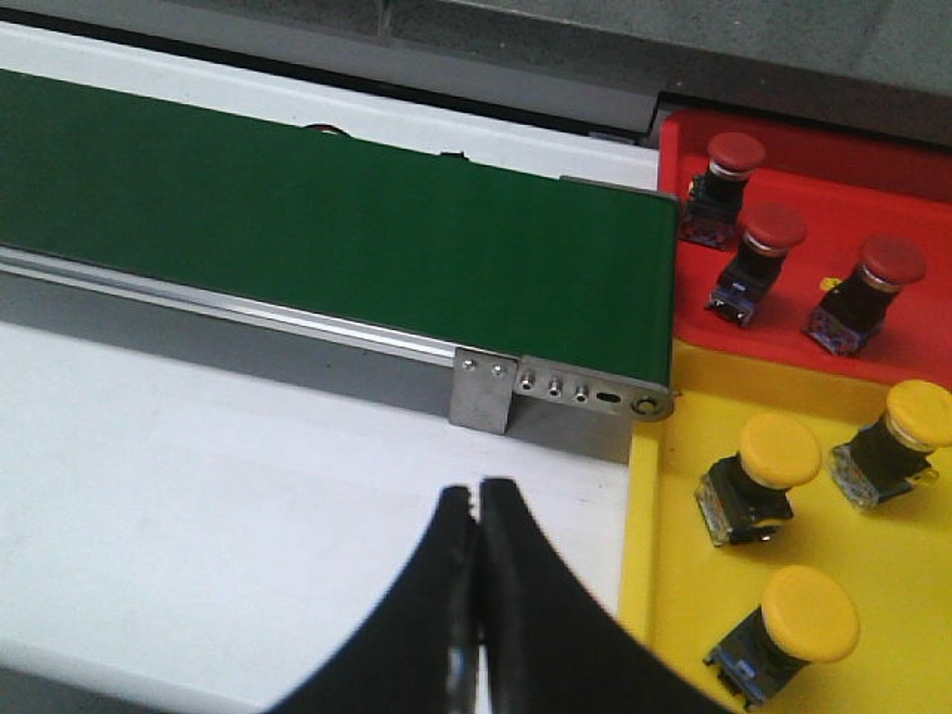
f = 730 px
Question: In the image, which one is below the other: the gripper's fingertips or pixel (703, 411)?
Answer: The gripper's fingertips

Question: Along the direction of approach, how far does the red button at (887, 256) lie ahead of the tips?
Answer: 31.7 centimeters

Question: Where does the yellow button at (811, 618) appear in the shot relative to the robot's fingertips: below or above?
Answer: Below

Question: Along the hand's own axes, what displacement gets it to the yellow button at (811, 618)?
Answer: 12.9 centimeters right, then 13.2 centimeters down, then 13.5 centimeters forward

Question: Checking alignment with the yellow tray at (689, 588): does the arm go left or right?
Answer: Right

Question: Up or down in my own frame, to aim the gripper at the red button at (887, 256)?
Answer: Down

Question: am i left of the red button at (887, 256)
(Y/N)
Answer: Y

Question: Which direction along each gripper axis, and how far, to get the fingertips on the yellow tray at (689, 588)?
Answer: 10.5 centimeters right, then 17.6 centimeters down, then 20.6 centimeters forward

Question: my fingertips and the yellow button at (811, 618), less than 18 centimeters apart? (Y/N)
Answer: N

